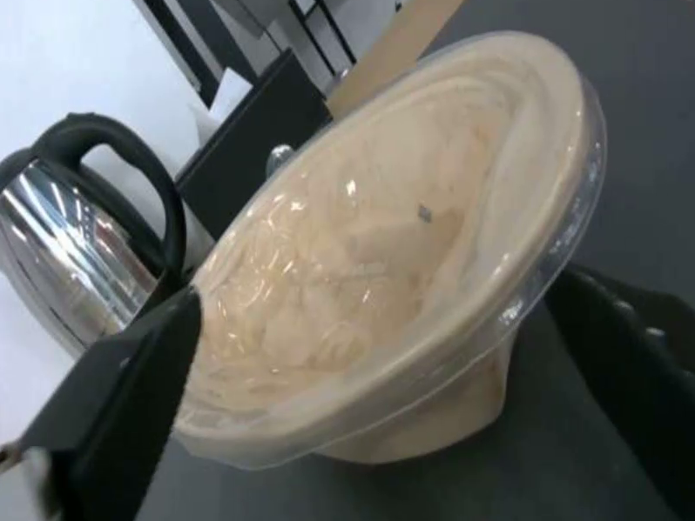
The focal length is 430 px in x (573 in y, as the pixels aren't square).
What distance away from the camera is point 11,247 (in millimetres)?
575

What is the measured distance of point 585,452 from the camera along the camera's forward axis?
13.8 centimetres

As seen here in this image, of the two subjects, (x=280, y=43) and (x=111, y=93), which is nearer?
(x=111, y=93)

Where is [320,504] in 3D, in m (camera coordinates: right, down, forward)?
(-0.012, 0.082, 0.192)

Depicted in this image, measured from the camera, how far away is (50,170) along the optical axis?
554 mm

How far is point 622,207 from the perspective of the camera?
182 mm

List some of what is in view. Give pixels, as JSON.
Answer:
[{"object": "bowl", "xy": [385, 262]}]

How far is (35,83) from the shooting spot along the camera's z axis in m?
0.576

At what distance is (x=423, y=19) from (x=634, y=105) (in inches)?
16.23

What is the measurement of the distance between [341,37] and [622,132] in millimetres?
2671

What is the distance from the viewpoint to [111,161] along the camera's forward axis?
0.630 m

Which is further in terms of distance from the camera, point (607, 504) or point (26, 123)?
point (26, 123)

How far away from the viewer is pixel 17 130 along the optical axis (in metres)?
0.581

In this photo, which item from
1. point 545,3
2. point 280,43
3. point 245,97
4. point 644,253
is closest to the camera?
point 644,253

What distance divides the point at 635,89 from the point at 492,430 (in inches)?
6.29

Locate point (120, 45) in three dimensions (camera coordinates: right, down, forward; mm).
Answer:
(-332, -236, 601)

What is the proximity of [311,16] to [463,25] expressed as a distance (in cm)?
244.8

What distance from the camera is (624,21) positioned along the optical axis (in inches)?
10.35
